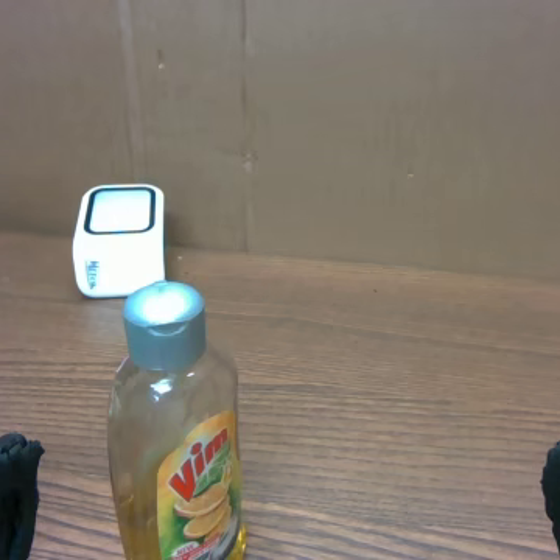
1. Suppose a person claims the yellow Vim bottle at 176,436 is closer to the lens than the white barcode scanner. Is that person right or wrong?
Right.
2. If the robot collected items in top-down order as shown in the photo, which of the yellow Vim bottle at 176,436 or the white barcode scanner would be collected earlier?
The white barcode scanner.
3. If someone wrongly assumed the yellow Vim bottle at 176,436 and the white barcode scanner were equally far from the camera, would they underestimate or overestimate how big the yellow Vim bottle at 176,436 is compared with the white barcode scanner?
Overestimate.
